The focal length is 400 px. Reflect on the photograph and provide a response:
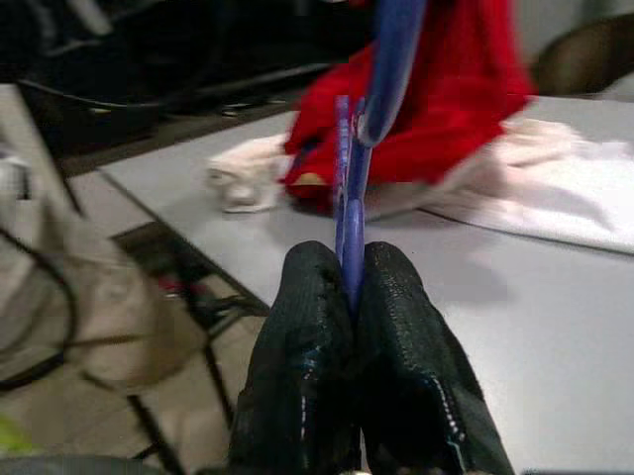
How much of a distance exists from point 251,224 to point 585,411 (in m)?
0.302

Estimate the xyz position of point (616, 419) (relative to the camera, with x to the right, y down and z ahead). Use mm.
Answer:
(142, 88, 186)

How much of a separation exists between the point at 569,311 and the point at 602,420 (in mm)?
78

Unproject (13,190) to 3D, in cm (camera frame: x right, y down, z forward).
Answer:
(-35.6, -5.1, 46.7)

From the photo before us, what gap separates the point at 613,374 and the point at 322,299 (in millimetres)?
218

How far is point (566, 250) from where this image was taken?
0.995ft

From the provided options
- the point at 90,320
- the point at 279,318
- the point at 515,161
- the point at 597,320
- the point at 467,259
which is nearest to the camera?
the point at 279,318

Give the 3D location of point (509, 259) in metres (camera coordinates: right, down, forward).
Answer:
(0.149, 0.020, 0.302)

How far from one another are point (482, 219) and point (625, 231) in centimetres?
10.6

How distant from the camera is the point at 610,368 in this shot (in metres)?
0.210

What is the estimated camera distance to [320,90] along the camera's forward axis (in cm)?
38.1

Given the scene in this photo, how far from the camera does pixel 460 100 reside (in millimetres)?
300

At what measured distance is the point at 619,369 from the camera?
0.684ft

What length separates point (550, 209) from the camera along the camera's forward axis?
34.9 cm

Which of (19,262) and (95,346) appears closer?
(19,262)

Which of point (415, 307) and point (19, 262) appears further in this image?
point (19, 262)

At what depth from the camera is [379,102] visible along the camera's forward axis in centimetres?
6.7

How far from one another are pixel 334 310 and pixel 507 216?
1.093ft

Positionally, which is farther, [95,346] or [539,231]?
[95,346]

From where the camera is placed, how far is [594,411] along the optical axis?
19.0 centimetres

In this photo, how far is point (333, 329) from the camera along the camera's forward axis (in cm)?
6.2

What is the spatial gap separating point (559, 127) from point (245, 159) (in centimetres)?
38.5

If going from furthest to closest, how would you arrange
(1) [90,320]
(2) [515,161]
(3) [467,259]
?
(1) [90,320], (2) [515,161], (3) [467,259]
